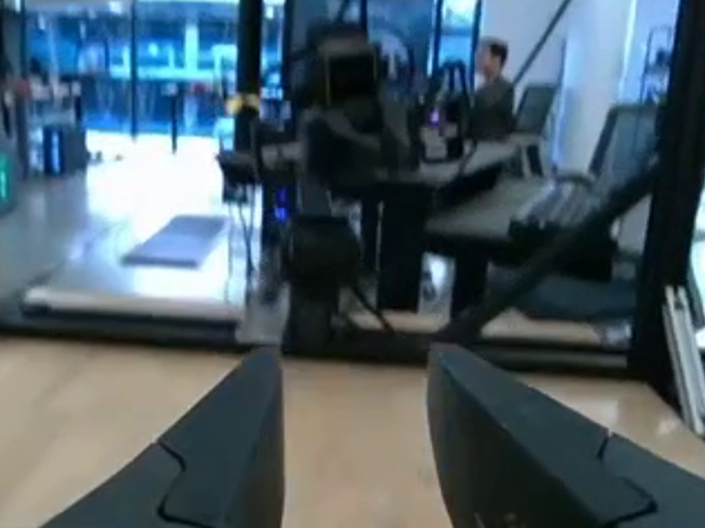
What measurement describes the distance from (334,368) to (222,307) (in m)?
0.19

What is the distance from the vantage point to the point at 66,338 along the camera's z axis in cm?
78.5

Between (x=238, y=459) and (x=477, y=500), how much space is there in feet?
0.11

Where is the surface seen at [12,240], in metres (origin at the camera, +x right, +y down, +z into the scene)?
(-1.847, -0.127, 3.764)

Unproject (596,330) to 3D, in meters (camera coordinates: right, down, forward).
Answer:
(0.292, 0.079, 0.912)

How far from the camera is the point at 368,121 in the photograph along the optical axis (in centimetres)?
60.5

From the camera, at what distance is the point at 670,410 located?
2.394 ft

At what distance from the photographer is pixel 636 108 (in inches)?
96.24

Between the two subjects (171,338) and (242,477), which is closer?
(242,477)

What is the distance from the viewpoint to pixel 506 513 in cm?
8.0

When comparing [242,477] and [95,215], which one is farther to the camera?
[95,215]

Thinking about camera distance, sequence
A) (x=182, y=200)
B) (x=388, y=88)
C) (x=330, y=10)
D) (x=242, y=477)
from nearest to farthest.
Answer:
(x=242, y=477), (x=388, y=88), (x=330, y=10), (x=182, y=200)

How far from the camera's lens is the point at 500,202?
1.36 metres

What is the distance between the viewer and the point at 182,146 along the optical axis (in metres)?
5.00

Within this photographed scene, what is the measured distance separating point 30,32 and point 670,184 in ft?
16.82

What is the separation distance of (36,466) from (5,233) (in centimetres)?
379.5

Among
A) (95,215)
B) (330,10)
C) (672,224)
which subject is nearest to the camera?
(672,224)

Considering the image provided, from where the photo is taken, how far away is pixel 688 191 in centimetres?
74.0

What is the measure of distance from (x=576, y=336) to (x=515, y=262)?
271 mm

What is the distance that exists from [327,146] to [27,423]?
13.83 inches

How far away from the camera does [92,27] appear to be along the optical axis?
4883mm

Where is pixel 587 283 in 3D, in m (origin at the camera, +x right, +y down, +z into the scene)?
(0.345, 0.027, 1.114)

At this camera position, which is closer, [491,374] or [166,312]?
[491,374]
